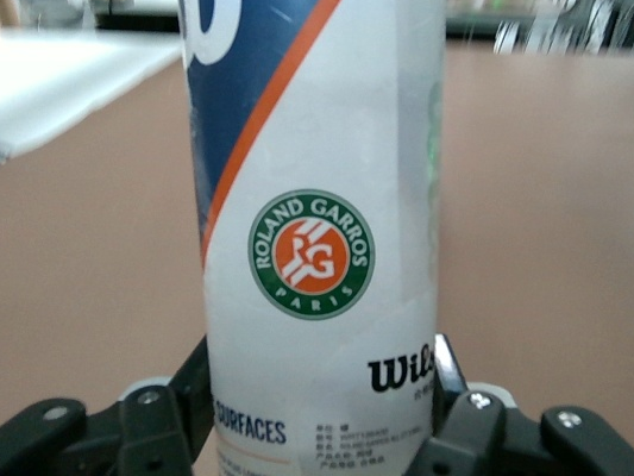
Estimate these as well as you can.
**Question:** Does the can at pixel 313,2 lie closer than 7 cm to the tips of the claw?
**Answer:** Nope.

